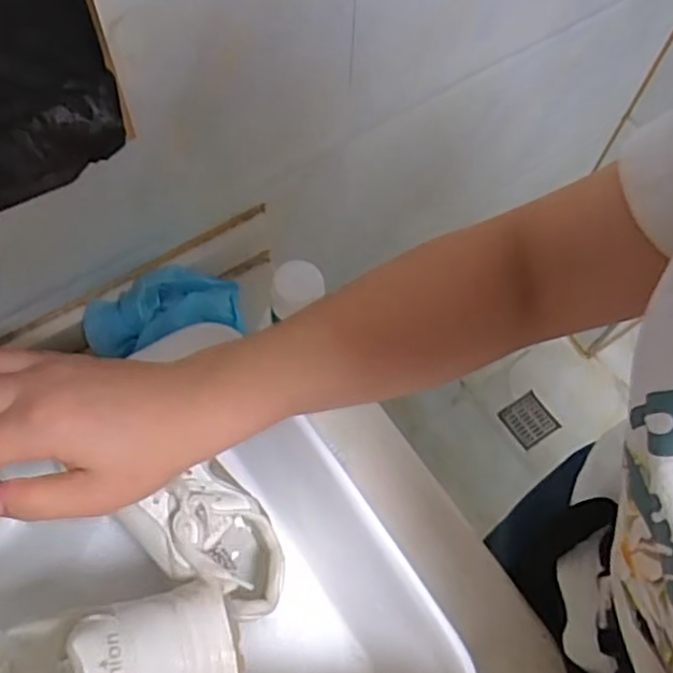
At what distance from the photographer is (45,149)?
0.436 m

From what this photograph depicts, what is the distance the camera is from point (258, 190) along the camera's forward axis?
2.181ft

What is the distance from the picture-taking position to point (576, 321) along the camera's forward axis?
402mm

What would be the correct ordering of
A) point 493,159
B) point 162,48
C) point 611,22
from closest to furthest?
point 162,48 < point 611,22 < point 493,159

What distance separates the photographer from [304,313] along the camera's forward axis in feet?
1.277

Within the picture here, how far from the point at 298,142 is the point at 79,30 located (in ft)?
0.928

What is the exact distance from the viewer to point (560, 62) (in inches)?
32.65

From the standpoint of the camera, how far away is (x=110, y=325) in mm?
626

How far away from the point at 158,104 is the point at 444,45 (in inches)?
11.81

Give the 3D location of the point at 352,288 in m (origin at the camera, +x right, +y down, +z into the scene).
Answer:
(0.009, -0.028, 0.389)

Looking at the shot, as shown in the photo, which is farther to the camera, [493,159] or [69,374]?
[493,159]

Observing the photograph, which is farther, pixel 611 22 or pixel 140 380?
pixel 611 22

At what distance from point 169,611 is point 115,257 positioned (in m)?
0.327

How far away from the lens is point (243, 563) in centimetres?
53.7

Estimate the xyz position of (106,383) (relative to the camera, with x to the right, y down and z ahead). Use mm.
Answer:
(-111, 23, 327)

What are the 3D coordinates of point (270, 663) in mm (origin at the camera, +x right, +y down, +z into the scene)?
(-54, 268, 554)

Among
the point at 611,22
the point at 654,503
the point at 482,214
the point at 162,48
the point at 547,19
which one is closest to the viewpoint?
the point at 654,503

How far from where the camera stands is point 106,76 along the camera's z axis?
420mm

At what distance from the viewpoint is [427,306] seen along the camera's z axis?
0.385 metres

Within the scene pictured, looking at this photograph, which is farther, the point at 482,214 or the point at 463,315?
the point at 482,214

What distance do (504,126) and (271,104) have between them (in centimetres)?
40.5

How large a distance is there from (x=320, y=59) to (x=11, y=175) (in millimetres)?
283

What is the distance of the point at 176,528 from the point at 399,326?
0.696 feet
